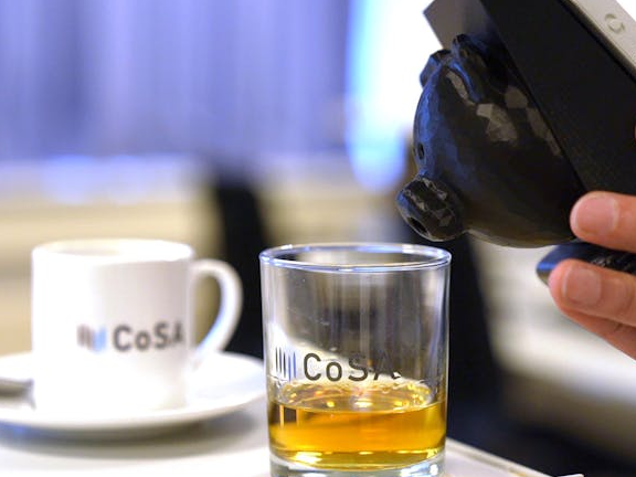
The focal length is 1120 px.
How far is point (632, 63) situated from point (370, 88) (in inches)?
107

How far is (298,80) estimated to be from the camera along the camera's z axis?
3165 mm

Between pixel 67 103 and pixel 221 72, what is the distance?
422 millimetres

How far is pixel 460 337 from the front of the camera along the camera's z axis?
2106mm

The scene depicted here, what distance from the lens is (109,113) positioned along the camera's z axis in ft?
9.74

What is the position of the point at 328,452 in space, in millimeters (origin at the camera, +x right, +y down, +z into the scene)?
(6, 114, 601)

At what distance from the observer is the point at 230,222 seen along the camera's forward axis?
230cm

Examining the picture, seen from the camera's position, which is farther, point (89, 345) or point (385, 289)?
point (89, 345)

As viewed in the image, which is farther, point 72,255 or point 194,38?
point 194,38

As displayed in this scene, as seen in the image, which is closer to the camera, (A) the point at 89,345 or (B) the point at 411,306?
(B) the point at 411,306

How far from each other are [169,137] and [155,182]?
0.46 feet

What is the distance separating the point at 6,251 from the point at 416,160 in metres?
2.35

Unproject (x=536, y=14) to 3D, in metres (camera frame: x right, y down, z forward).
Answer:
(0.11, -0.11, 0.55)

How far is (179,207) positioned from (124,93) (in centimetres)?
33

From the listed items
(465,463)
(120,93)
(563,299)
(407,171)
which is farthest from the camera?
(120,93)

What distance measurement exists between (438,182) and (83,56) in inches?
96.8

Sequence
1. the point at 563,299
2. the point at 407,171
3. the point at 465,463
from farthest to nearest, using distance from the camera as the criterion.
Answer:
the point at 407,171
the point at 465,463
the point at 563,299

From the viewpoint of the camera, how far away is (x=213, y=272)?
36.9 inches

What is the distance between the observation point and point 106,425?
2.41ft

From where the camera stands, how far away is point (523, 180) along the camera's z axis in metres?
0.56

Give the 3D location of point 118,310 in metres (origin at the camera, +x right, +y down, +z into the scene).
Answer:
(-0.14, 0.05, 0.77)

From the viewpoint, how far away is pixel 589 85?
0.55m

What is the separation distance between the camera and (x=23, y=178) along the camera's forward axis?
2867 millimetres
